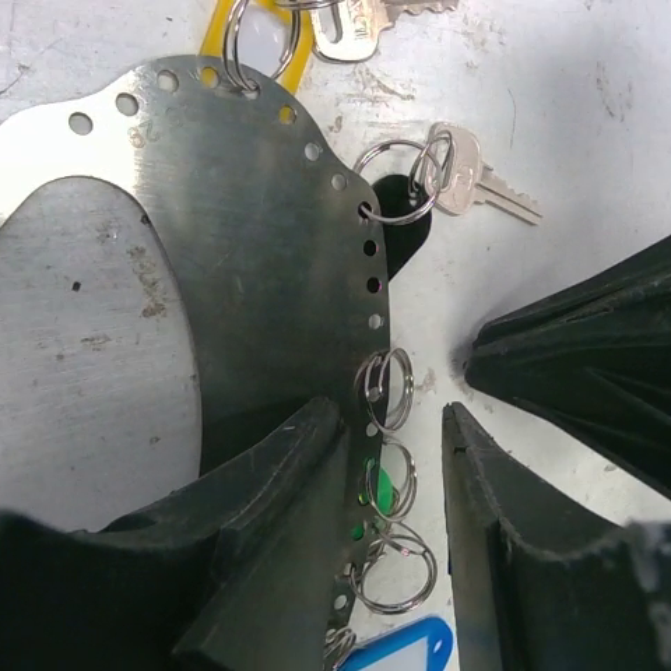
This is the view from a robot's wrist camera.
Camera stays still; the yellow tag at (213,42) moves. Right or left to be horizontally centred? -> Right.
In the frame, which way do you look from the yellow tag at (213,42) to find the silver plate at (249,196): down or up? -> Down.
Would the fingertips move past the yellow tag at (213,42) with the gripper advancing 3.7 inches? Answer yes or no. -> Yes.
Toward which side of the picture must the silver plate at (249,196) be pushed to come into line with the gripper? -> Right.
